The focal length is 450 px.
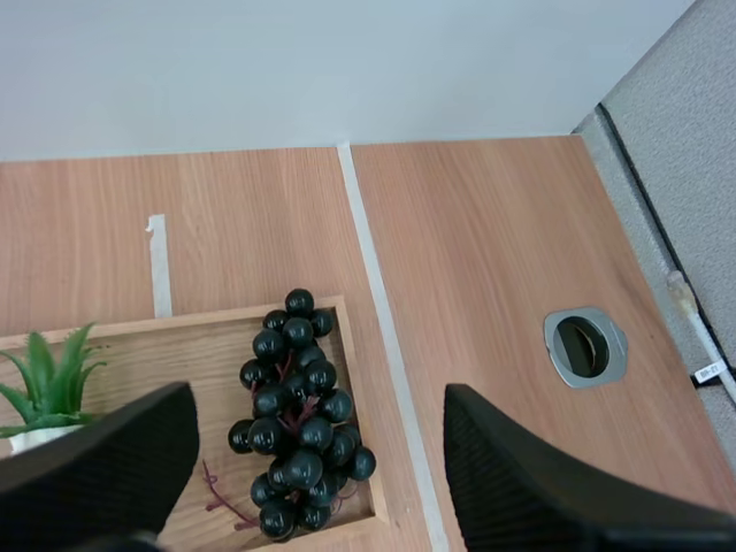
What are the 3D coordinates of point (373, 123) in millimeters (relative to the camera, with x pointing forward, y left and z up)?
(395, -2, 140)

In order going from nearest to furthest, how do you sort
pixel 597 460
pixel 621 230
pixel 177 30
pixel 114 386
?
pixel 177 30 → pixel 114 386 → pixel 597 460 → pixel 621 230

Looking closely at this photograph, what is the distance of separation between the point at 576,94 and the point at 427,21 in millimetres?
195

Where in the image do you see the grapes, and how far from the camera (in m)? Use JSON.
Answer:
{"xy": [297, 415], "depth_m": 0.278}

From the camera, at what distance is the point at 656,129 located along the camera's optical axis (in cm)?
39.9

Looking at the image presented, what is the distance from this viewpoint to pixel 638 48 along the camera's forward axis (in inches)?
14.91

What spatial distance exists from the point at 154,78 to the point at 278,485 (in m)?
0.275

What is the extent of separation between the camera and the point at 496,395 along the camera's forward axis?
35.6cm

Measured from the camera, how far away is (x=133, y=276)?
0.331 meters

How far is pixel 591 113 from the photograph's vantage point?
1.505ft

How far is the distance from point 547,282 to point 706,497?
215mm

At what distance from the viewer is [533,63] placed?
367mm

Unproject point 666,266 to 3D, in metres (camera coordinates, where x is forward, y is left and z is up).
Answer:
(0.410, -0.274, 0.013)

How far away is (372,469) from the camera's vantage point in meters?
0.279

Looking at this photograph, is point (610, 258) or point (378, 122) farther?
point (610, 258)

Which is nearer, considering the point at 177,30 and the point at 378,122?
the point at 177,30

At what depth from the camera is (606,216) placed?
449 mm

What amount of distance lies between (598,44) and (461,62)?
0.118 m
